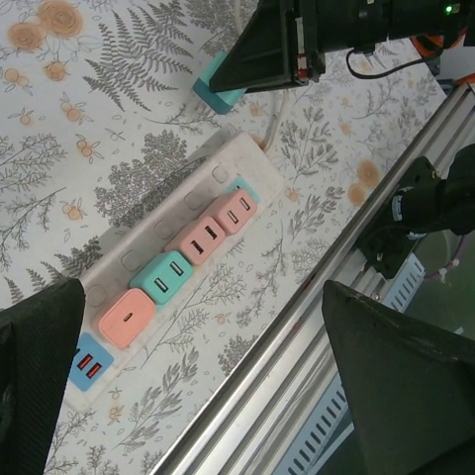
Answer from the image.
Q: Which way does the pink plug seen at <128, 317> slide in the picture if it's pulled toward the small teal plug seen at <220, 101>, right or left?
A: right
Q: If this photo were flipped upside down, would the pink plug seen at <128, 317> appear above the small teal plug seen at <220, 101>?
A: yes
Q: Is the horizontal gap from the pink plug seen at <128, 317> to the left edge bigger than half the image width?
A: no
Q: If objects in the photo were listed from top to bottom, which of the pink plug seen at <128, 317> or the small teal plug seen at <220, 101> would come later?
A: the pink plug
